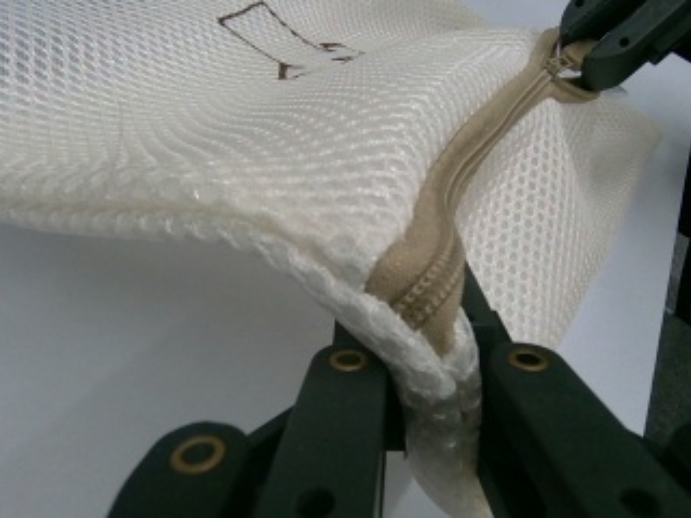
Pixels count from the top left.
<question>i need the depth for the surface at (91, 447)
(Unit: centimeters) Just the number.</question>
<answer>10.1</answer>
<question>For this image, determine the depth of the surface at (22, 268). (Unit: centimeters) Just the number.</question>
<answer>11.9</answer>
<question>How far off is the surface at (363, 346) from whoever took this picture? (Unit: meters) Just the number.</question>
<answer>0.076</answer>
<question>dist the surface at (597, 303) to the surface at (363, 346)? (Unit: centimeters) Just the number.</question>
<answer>13.1</answer>
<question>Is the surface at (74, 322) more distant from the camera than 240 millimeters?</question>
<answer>nope</answer>
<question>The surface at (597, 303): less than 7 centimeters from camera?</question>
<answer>nope</answer>
